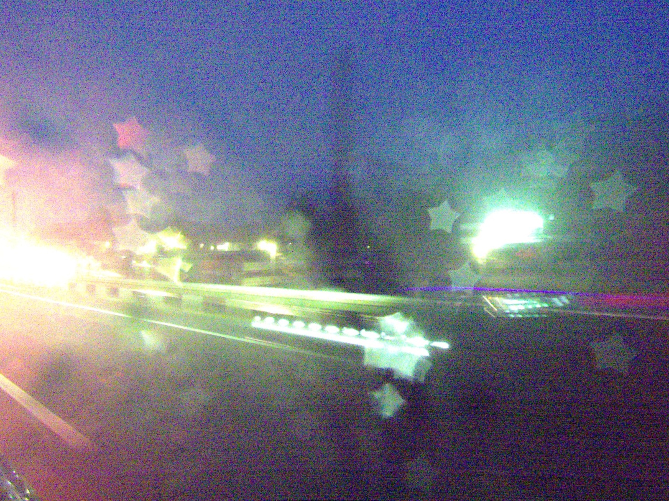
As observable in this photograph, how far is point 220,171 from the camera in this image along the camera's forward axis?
2.72 metres

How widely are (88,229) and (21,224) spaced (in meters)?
20.3

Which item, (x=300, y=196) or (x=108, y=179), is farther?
(x=300, y=196)

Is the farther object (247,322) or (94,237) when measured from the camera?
(94,237)

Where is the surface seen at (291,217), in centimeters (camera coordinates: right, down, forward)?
(-490, -362, 4734)

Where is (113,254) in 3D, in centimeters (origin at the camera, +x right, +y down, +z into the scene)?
(-3060, 49, 5716)

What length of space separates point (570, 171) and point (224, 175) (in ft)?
117

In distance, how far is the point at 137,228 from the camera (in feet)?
186

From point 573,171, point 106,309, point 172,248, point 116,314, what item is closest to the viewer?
point 116,314

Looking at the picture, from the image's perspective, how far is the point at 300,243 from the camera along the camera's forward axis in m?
50.5

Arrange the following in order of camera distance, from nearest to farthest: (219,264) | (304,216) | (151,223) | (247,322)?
(247,322) < (304,216) < (219,264) < (151,223)

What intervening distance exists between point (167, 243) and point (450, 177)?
108 ft

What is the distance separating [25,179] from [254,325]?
22373 mm

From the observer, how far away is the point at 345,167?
14.3 m

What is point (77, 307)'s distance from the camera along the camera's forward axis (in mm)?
12457

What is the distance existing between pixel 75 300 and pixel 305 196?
37346 mm

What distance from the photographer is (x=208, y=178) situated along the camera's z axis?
3.11m

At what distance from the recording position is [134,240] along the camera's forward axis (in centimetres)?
5736

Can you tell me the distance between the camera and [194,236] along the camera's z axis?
4666cm

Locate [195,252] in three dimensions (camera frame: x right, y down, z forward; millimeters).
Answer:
(-14789, 178, 44179)

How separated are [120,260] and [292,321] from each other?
41165 mm

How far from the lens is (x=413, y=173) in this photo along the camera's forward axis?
18.2 metres

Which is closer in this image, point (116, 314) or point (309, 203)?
point (116, 314)
